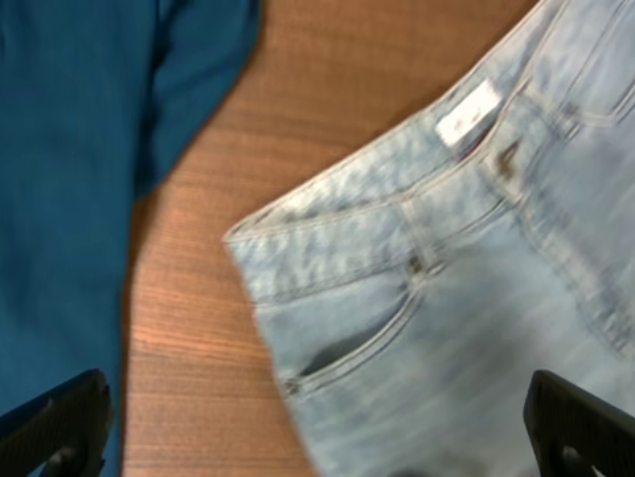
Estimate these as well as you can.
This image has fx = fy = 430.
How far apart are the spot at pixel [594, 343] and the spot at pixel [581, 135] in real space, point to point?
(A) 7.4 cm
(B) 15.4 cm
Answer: (B) 15.4 cm
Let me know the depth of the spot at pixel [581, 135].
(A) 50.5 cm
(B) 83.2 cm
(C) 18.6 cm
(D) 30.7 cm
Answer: (D) 30.7 cm
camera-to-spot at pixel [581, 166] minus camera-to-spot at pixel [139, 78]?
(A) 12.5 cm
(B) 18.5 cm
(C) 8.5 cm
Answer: (C) 8.5 cm
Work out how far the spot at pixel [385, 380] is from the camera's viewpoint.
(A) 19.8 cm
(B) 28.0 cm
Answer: (B) 28.0 cm
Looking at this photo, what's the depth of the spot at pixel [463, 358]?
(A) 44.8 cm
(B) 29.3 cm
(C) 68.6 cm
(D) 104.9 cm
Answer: (B) 29.3 cm
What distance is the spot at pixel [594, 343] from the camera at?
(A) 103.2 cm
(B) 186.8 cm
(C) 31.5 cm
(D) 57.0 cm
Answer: (C) 31.5 cm
